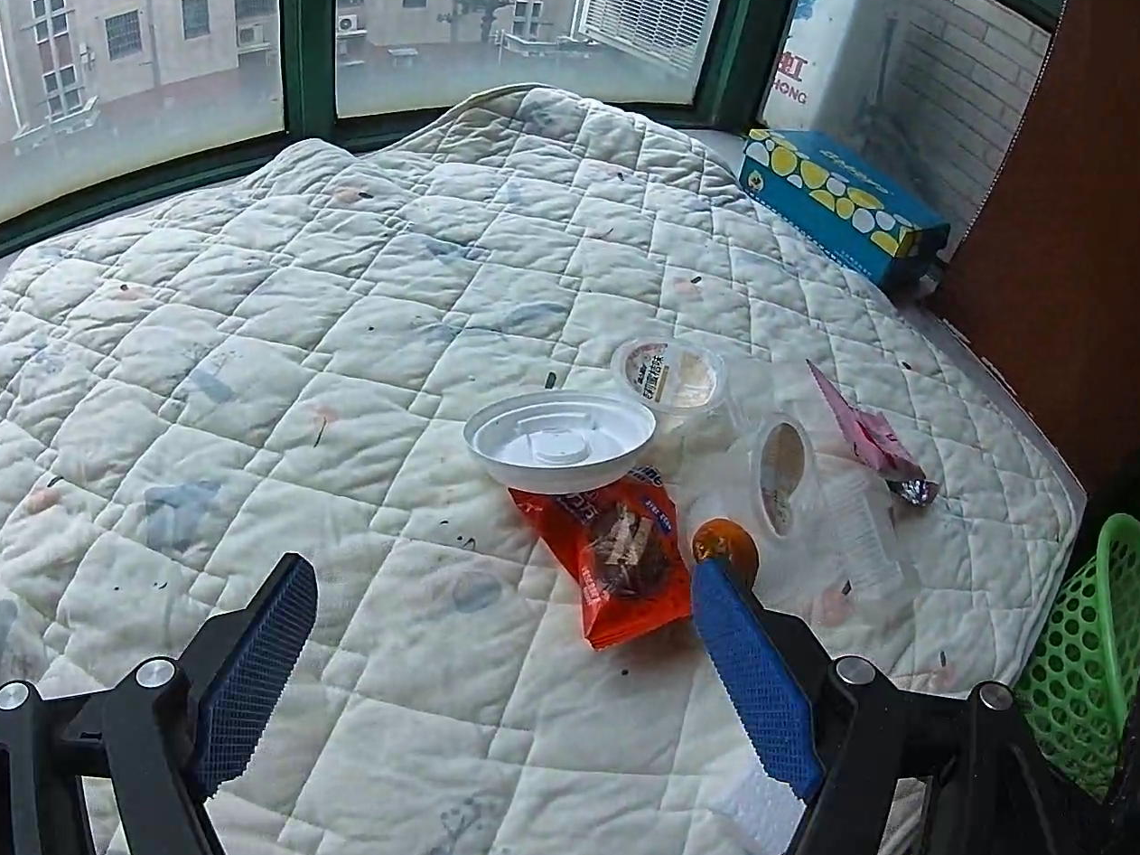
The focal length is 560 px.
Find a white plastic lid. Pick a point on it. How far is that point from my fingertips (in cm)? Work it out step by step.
Where the fingertips would meet: at (499, 559), depth ≈ 13.1 cm
White plastic lid: at (548, 440), depth ≈ 29.3 cm
Forward = object depth − fingertip depth = 29.3 − 13.1 = 16.2 cm
Right of the fingertips ≈ 2.6 cm
Down from the fingertips ≈ -2.1 cm
Distance = √(forward² + right² + down²) = √(16.2² + 2.6² + (-2.1)²) = 16.5 cm
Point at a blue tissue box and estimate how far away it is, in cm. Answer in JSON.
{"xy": [860, 216], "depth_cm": 44.3}
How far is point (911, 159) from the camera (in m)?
0.878
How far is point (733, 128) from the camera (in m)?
0.756
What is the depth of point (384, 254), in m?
0.406
